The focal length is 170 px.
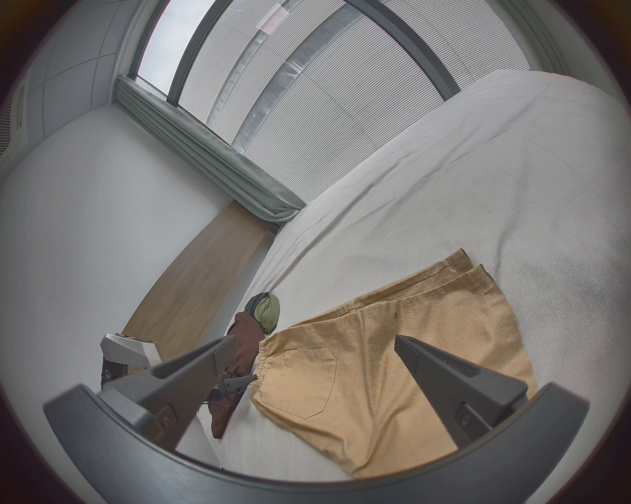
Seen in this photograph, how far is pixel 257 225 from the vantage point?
4.484 feet

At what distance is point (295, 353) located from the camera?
31.4 centimetres

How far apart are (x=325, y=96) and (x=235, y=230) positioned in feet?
3.661

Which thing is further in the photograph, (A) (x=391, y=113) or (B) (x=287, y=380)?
(A) (x=391, y=113)

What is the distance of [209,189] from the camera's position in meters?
1.222

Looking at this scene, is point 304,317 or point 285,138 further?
point 285,138

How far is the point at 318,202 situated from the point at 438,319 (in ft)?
3.244

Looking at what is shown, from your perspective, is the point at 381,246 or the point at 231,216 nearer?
the point at 381,246

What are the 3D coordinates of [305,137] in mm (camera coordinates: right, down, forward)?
(-63, -786, 1032)

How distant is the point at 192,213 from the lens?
106.0cm

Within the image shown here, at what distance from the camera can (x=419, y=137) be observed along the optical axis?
21.21 inches

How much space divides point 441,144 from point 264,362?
2.546 feet

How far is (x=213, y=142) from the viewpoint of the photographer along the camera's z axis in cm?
102.7

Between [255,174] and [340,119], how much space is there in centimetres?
72.8

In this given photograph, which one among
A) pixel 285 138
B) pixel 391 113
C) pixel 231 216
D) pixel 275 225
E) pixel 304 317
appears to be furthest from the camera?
pixel 275 225

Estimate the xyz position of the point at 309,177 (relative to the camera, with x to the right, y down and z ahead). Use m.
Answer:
(-0.042, -0.568, 1.226)

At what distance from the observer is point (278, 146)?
109.9 cm

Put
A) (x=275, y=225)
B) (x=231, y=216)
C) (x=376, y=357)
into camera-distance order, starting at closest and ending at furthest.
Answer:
(x=376, y=357) → (x=231, y=216) → (x=275, y=225)

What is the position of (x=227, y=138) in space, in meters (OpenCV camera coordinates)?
(-0.691, -0.901, 1.094)

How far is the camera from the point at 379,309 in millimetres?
225

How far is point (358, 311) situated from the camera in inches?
10.16

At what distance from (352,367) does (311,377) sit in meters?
0.086

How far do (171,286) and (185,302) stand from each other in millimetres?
124
